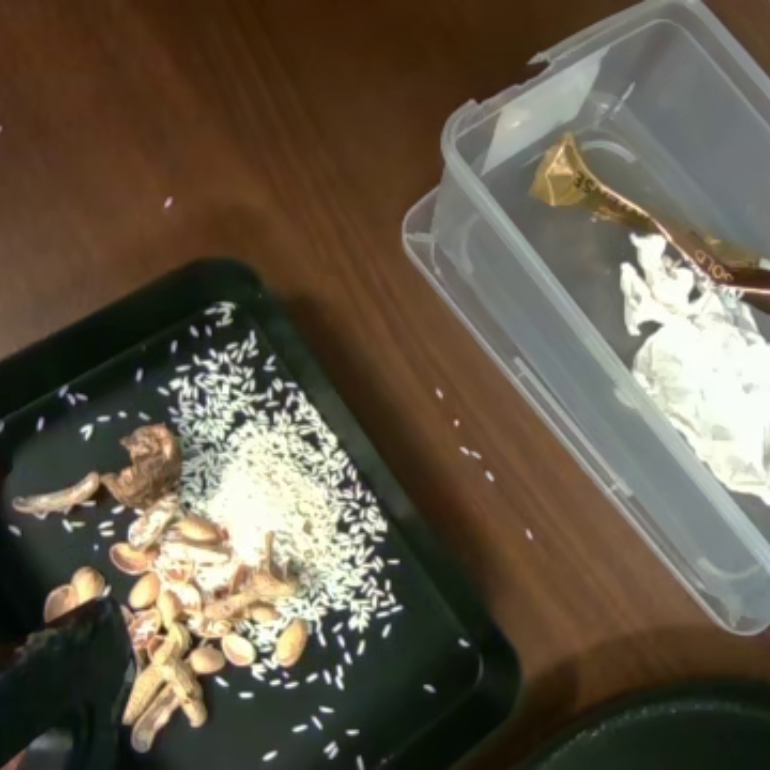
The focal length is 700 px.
> What's the approach-axis offset to the gold-brown wrapper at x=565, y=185 from the fingertips, in centimetres? A rough figure will do. Answer in a sentence.
The axial distance from the jaws to the gold-brown wrapper is 37cm.
> How far is the shallow black rectangular tray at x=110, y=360 in front of your fingers, counting only the direction they point, in centimetres? A rough figure will do. Answer in a sentence.
Ignoring sideways offset, the shallow black rectangular tray is ahead of the fingertips along the approach axis by 26cm.
> Must the end effector translate rightward to align with the gold-brown wrapper?
Yes
> L/R offset to the shallow black rectangular tray from the tips, in centimetres? A rough figure will do. Answer in a sentence.
To line the gripper up with the shallow black rectangular tray, it needs to move 19cm left.
